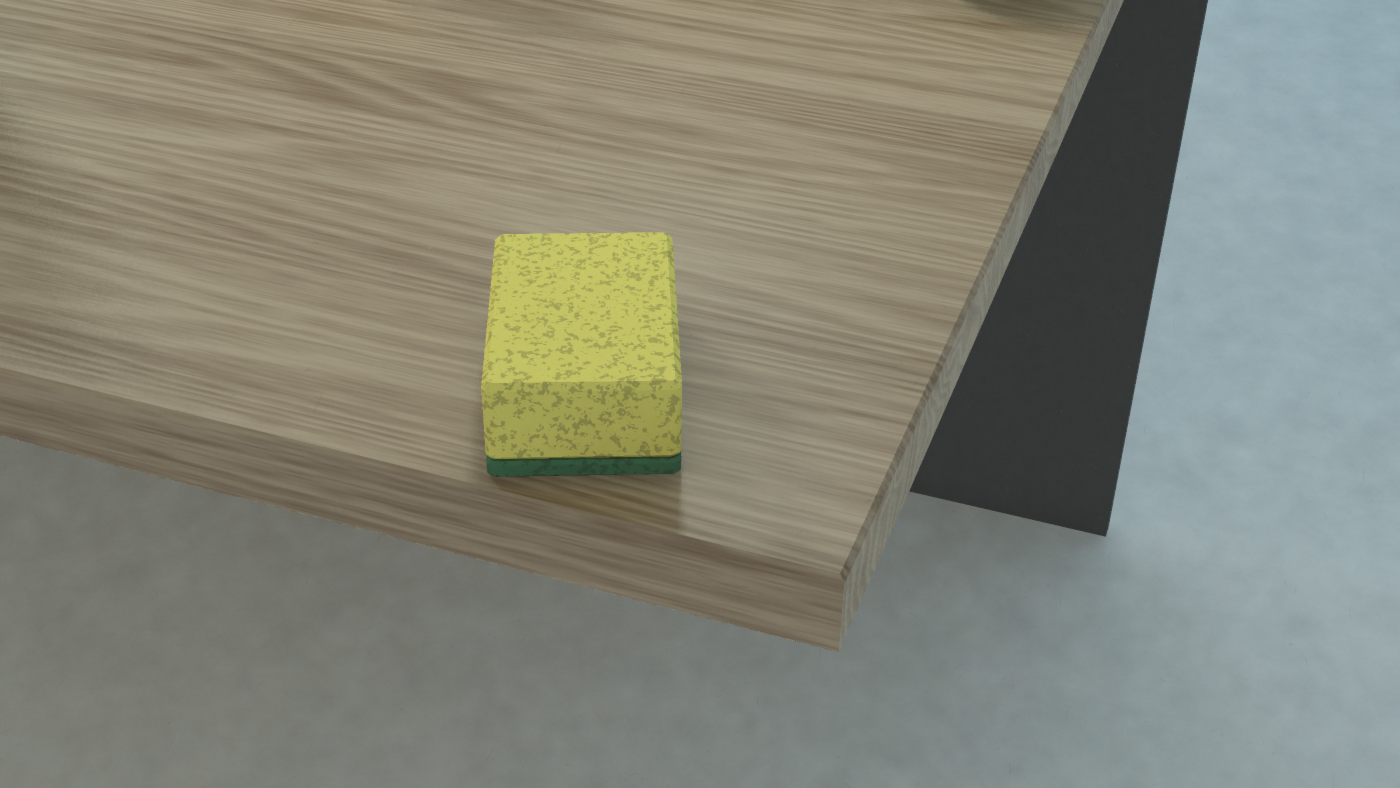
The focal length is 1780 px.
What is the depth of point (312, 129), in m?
0.730
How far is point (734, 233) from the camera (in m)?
0.666
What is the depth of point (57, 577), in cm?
177.4
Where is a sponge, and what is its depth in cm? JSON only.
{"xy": [582, 356], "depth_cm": 53.6}
